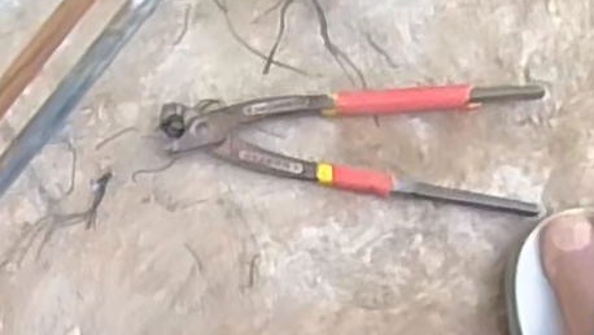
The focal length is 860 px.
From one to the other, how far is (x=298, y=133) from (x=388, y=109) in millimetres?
53

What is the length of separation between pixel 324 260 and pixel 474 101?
0.12m

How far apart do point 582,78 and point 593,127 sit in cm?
3.0

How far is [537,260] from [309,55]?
17.5 cm

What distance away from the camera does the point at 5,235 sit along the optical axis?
512 mm

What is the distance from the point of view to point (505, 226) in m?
0.52

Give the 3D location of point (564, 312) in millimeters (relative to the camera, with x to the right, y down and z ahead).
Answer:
(141, 78, 484)

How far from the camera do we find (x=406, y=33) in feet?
1.76

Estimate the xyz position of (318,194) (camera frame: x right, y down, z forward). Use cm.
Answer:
(1.2, 1.6, 52.2)

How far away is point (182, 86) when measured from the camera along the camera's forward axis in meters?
0.53

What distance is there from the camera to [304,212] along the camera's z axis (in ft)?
1.71

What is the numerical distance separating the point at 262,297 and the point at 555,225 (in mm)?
165

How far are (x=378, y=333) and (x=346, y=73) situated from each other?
0.508 ft

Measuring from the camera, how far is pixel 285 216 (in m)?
0.52

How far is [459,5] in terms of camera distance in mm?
545

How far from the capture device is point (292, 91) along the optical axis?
0.53 meters

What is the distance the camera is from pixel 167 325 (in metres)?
0.51

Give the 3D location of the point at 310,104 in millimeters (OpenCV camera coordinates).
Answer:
(7, -37, 520)
